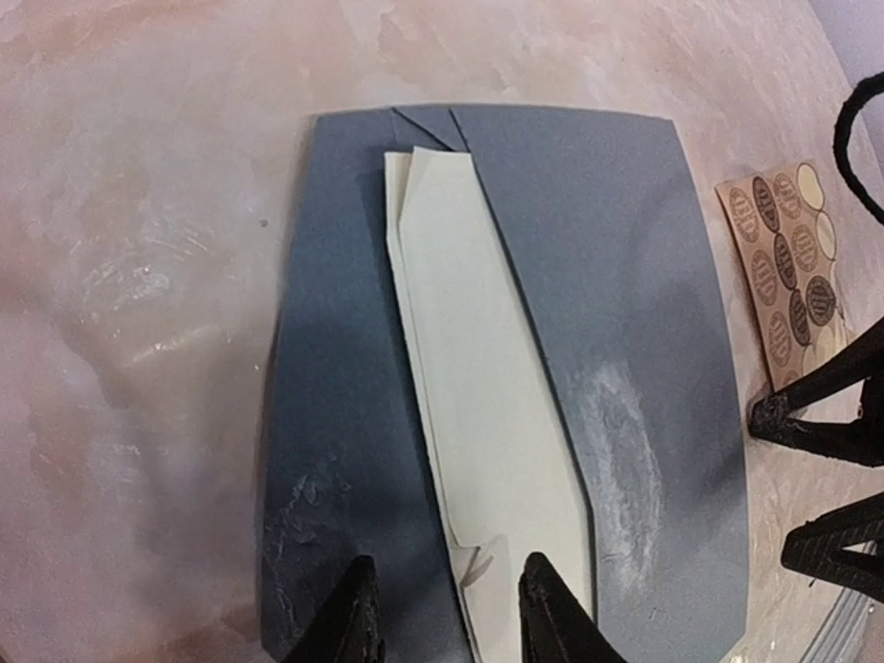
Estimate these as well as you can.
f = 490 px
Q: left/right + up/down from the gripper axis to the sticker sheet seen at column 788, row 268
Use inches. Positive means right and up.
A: 6.3, 1.2
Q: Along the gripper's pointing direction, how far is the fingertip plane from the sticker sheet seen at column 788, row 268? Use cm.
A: 11.9
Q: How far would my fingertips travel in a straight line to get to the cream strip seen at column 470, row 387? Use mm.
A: 43
